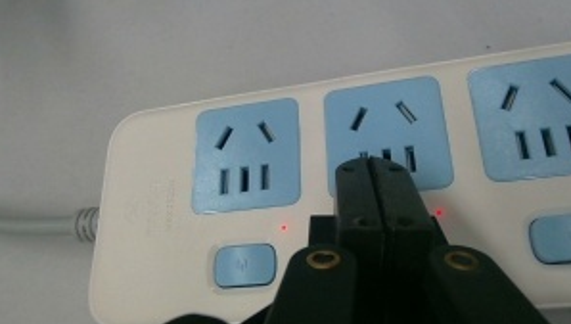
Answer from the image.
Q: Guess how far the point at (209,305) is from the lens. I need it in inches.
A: Close to 4.6 in.
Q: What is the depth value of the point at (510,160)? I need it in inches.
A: Depth: 4.1 in.
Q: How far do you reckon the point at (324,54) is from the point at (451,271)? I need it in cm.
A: Around 12.0 cm.
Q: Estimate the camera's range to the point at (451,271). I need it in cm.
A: 6.3 cm.
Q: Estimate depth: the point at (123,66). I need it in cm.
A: Maybe 19.8 cm.
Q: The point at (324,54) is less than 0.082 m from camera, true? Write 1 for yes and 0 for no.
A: 0
